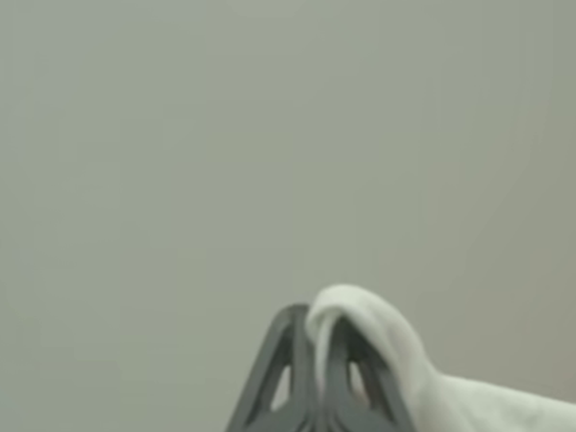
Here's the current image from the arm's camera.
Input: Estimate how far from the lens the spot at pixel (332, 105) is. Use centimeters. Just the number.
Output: 29.9
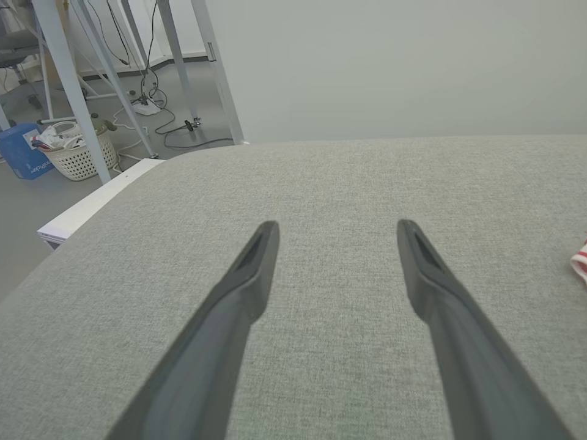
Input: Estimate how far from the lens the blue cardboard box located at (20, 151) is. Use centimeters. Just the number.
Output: 131.8
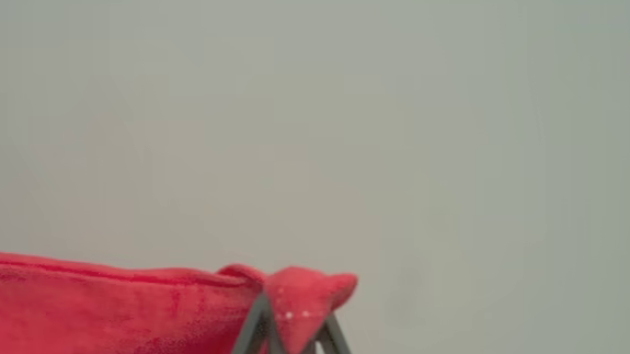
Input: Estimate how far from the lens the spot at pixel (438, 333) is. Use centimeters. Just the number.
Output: 34.7
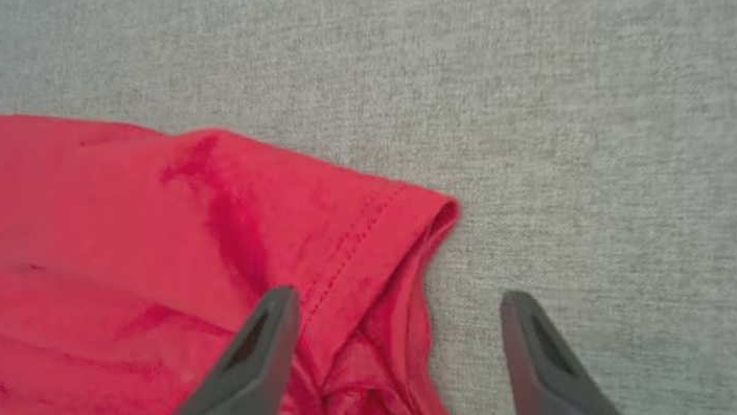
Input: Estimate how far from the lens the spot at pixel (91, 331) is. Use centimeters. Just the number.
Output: 19.8
